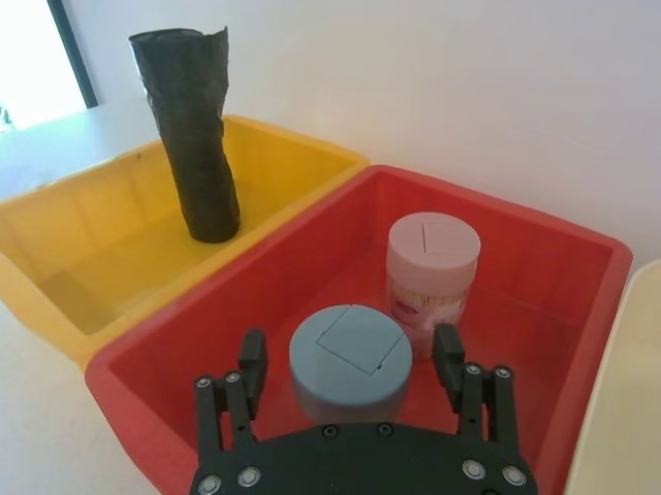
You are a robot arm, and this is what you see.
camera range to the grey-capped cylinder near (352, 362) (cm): 15.6
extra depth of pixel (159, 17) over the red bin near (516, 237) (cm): 23.6
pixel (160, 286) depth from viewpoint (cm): 31.3
